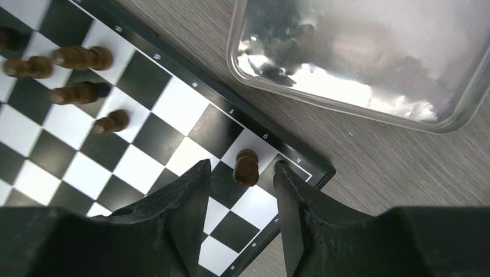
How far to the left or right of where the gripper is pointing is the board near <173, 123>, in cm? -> 5 cm to the left to line up with the board near <173, 123>.
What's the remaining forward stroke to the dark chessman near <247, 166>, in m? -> That'd be 0.01 m.
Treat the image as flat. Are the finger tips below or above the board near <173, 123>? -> In the image, the finger tips are below the board near <173, 123>.
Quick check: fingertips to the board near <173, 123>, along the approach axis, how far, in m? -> Roughly 0.05 m.
